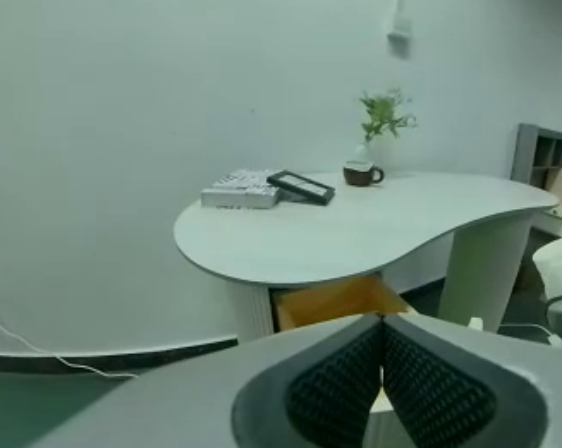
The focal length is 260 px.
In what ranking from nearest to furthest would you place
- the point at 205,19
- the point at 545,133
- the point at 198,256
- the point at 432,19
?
the point at 198,256, the point at 205,19, the point at 432,19, the point at 545,133

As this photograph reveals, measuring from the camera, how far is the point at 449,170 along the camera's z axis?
40.79 inches

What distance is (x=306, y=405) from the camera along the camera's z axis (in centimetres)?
6.7

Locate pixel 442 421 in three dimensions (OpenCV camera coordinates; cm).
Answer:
(4.3, 6.3, 6.0)

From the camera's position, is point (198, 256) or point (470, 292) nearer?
point (198, 256)

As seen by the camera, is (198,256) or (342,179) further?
(342,179)

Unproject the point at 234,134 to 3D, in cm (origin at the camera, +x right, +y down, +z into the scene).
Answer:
(-15.7, -27.9, 83.0)

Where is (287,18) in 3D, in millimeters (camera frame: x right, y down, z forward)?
(-23, -657, 707)

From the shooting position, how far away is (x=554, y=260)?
0.092m

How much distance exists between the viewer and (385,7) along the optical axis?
718 millimetres

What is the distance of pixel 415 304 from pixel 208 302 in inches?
40.36

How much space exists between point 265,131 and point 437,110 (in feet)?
2.442

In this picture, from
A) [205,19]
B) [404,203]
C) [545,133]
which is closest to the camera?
[404,203]

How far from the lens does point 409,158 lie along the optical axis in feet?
3.189

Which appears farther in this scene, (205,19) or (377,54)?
(377,54)

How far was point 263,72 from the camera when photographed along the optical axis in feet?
2.524

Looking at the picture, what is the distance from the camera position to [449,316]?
0.957 metres

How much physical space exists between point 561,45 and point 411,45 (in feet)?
5.092

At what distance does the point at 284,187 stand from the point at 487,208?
527 mm

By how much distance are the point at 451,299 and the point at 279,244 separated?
2.959 ft

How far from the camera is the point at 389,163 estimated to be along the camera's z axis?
0.964m

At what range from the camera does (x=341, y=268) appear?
364 mm

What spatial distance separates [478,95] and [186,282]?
153.5 centimetres
